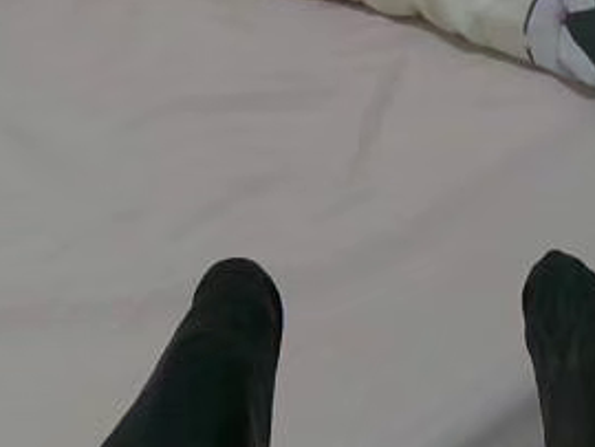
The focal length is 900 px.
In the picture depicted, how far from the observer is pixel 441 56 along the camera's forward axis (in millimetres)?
434

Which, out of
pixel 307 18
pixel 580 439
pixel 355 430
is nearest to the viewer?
pixel 580 439

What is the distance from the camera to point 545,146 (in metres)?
0.399

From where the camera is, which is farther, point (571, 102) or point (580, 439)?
point (571, 102)

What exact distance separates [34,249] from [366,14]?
0.663 ft

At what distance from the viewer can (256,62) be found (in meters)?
0.454

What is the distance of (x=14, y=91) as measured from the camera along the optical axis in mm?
474

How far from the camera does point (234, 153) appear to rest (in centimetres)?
42.9

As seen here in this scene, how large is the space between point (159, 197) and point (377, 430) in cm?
15.2

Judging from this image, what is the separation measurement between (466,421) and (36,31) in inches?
12.33

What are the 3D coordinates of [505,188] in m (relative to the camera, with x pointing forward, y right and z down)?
(0.392, 0.092, -0.016)

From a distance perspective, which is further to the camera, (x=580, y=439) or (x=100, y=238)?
(x=100, y=238)

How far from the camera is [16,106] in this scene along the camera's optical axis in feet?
1.538

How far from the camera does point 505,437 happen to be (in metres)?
0.354

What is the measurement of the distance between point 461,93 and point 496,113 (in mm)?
20

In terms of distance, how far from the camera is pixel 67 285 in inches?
16.10

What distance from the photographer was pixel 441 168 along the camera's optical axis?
1.324ft

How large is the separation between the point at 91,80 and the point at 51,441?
0.622ft

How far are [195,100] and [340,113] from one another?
0.076 metres

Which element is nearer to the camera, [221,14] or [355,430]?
[355,430]

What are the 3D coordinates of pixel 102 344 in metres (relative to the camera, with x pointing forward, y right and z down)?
(0.391, -0.084, 0.052)

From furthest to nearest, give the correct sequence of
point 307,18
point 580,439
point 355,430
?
point 307,18 > point 355,430 > point 580,439

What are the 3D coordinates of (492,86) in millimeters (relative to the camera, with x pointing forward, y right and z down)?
(419, 93, -65)
